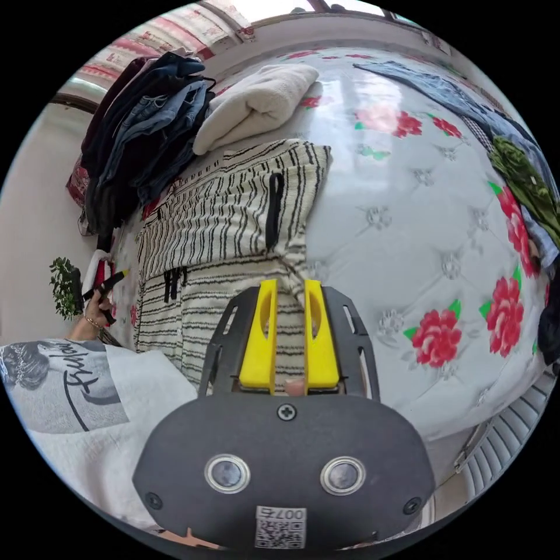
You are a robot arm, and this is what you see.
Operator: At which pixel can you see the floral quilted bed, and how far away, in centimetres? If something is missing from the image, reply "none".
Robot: (408, 233), 18.9 cm
